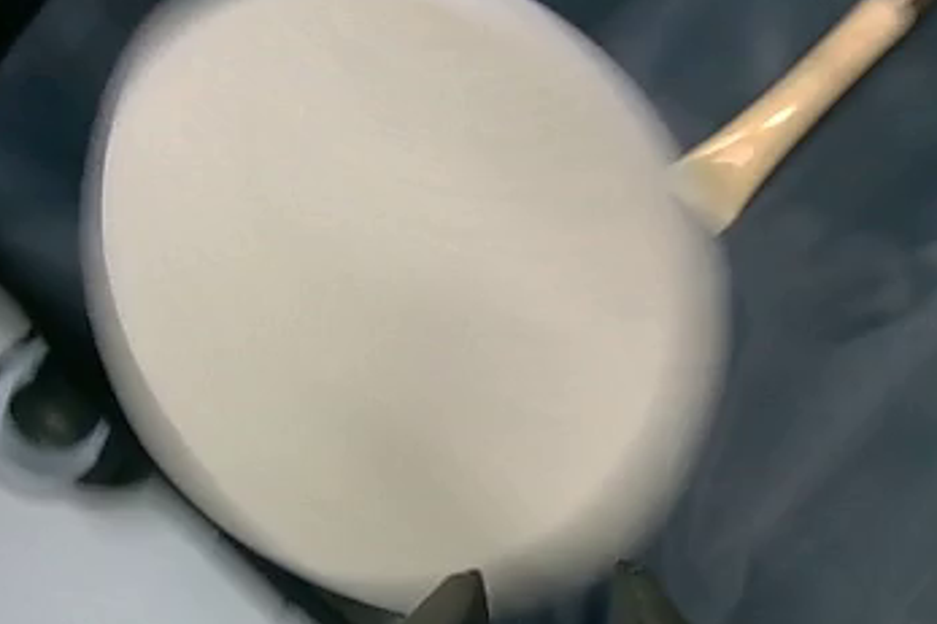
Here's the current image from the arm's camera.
[request] Looking at this frame, how far are the fingertips from the blurred cream round disc at column 392, row 271?
(A) 229 millimetres (B) 24 millimetres (C) 107 millimetres (D) 50 millimetres
[reply] D
[request] Give the straight-line distance between the cream tube at column 811, row 82 and the tool tip.
(A) 295 millimetres (B) 176 millimetres (C) 495 millimetres (D) 831 millimetres
[reply] A
